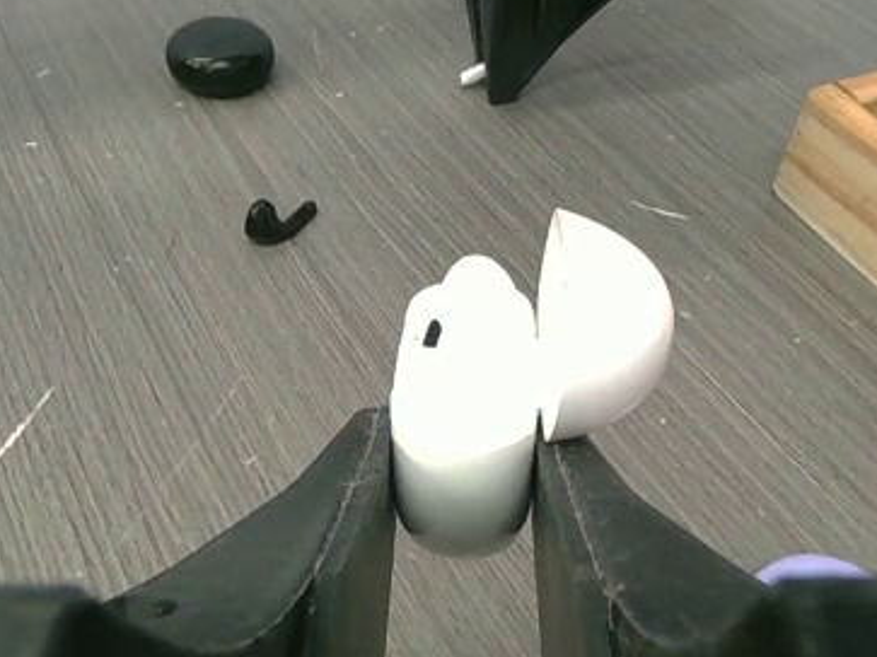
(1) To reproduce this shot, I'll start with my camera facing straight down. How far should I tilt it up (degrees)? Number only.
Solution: 44
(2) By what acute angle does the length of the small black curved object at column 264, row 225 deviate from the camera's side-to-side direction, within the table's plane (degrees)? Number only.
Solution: 36
